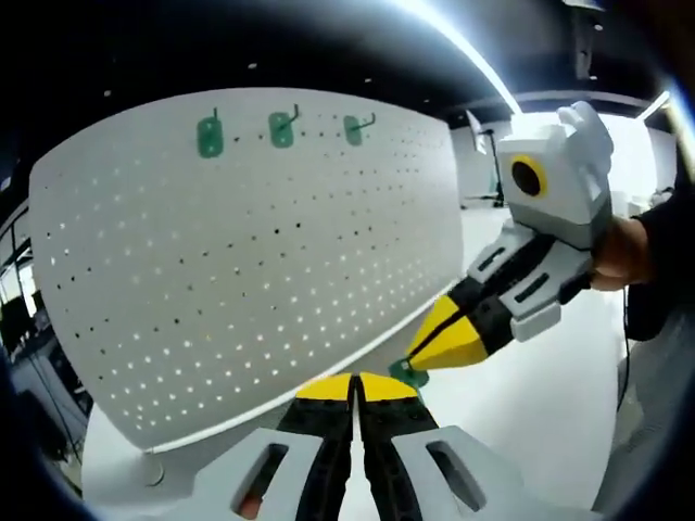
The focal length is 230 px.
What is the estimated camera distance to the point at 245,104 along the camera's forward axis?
17.8cm

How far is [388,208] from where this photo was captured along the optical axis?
32.5cm

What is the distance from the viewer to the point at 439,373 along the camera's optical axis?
258mm

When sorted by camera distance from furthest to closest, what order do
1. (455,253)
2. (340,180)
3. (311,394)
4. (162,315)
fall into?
(455,253), (340,180), (162,315), (311,394)

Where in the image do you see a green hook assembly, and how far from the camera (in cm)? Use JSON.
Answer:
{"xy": [411, 376], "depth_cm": 13.9}

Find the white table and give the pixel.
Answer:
(543, 402)

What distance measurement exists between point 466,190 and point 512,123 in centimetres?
203.0

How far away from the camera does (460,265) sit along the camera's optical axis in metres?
0.509

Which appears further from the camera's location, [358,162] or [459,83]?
[459,83]

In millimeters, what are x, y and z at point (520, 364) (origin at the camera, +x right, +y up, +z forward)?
(222, -129, 223)

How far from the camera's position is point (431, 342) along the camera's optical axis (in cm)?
12.9

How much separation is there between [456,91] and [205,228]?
440.8 cm

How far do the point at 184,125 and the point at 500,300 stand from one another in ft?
0.950

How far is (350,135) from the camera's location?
0.872 ft

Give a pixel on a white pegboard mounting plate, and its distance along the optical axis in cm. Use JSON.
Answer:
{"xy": [250, 261], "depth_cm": 21.4}

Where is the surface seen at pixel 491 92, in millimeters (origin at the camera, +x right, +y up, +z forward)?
(2591, 3222, 2775)

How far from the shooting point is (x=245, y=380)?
0.220 metres

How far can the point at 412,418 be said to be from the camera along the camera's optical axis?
6.3 cm

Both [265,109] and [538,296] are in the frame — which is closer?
[538,296]

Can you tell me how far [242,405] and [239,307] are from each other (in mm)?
127
